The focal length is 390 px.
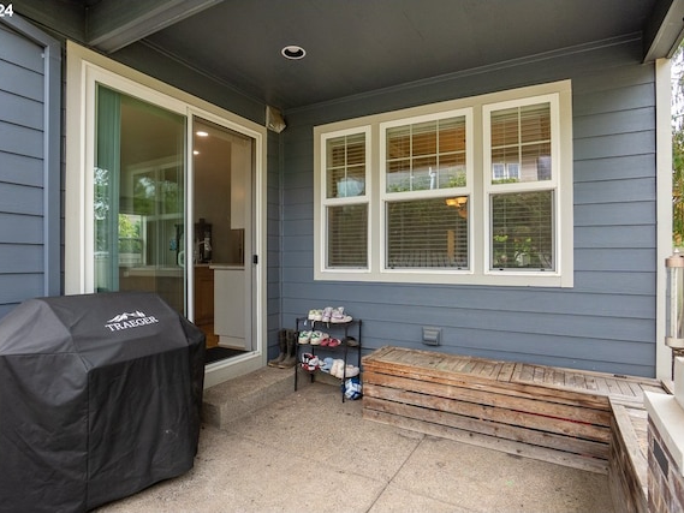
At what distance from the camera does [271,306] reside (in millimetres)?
3911

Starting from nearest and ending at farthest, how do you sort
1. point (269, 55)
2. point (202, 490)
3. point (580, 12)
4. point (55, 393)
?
point (55, 393) < point (202, 490) < point (580, 12) < point (269, 55)

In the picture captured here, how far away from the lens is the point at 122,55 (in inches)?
103

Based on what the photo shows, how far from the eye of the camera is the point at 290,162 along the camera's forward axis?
4020 mm

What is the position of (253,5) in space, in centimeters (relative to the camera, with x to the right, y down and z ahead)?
(-55, -154, 237)

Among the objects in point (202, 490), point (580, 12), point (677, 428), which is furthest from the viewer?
point (580, 12)

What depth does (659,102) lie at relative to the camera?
8.42 feet

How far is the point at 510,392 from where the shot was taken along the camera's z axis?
2463 millimetres

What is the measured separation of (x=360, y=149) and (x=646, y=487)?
122 inches

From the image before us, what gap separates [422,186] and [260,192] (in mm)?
1565

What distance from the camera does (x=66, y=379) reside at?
5.52 ft

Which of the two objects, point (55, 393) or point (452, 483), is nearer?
point (55, 393)

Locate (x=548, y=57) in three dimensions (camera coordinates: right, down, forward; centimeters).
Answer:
(155, -149, 289)

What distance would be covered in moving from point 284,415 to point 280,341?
1.02 m

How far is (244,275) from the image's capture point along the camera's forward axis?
3.92 metres

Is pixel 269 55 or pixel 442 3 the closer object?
pixel 442 3

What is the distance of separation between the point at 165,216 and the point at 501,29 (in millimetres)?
2727

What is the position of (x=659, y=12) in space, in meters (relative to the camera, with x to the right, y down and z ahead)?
(1.86, -1.43, 2.26)

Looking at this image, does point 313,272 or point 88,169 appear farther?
point 313,272

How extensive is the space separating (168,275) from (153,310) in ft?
2.75

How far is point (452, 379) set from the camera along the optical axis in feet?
8.66

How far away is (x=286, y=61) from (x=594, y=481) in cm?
346

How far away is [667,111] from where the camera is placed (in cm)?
254
